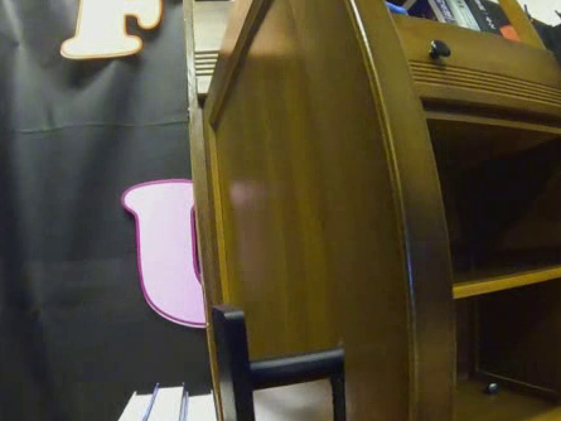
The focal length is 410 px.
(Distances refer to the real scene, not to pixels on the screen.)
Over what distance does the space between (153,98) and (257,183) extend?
0.555 m

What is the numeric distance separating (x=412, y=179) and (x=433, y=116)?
12.78 inches

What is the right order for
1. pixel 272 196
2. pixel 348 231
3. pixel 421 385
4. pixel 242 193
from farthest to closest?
pixel 242 193 > pixel 272 196 > pixel 348 231 > pixel 421 385

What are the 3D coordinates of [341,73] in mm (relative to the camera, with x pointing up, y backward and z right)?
(58, -140, 23)

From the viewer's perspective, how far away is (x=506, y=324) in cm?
65.0

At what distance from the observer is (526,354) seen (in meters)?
0.589

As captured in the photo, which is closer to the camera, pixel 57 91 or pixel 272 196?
pixel 272 196

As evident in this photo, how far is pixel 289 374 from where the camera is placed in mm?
120

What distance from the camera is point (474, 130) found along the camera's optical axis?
450mm

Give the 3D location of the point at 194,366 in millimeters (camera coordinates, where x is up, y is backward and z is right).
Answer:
(-312, -651, -149)

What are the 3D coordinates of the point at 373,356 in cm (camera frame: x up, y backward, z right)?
(-5.2, -11.8, 3.1)

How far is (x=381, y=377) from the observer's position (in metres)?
0.114

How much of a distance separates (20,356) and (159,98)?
1.885 feet

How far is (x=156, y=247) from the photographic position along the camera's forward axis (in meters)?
0.659

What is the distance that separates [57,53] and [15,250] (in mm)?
446

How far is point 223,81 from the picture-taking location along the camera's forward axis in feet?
0.988

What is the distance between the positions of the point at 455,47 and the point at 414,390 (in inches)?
18.52

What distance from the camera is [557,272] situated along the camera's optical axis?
41.9 centimetres

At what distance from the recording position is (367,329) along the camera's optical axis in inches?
4.83

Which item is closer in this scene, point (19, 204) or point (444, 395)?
point (444, 395)

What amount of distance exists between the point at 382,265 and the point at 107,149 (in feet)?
2.183

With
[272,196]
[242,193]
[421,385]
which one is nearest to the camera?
[421,385]

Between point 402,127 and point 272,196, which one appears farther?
point 272,196
